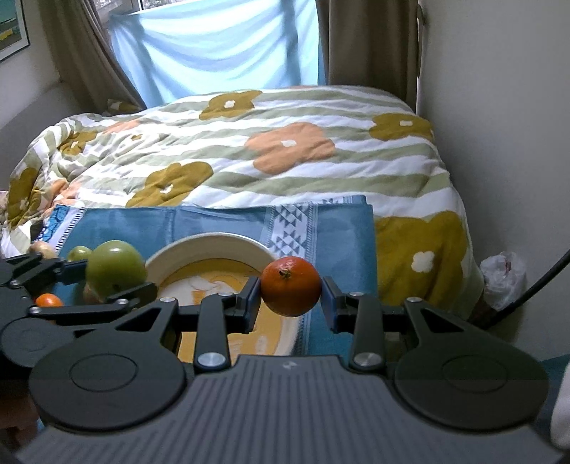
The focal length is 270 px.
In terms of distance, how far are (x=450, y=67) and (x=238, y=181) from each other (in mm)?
911

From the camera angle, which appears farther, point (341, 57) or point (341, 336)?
point (341, 57)

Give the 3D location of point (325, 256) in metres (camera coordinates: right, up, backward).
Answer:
(0.043, -0.041, -0.308)

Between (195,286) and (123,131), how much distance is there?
45.15 inches

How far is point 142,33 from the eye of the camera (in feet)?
3.791

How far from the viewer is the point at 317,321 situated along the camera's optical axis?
25.2cm

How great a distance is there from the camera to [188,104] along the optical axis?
117.7 cm

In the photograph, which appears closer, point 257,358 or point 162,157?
point 257,358

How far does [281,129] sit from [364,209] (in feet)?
2.099

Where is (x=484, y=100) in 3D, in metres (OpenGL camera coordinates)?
(0.617, 0.378, -0.601)

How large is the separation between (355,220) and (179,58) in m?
1.586

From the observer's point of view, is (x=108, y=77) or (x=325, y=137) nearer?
(x=325, y=137)

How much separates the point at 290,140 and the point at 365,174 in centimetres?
28.8

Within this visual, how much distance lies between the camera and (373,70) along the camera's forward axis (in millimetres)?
1166

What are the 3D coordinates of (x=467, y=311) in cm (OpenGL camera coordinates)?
(46.0, -23.3, -54.2)

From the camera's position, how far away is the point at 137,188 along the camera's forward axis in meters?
0.800

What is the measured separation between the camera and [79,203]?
2.593ft

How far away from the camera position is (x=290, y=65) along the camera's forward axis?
135.2 cm

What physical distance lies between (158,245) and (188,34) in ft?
4.833

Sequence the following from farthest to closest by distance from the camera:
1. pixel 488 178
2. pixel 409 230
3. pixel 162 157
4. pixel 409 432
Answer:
pixel 162 157 → pixel 488 178 → pixel 409 230 → pixel 409 432

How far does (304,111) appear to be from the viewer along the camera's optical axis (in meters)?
0.969

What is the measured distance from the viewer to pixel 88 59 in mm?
1119

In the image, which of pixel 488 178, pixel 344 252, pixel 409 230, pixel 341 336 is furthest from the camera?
pixel 488 178
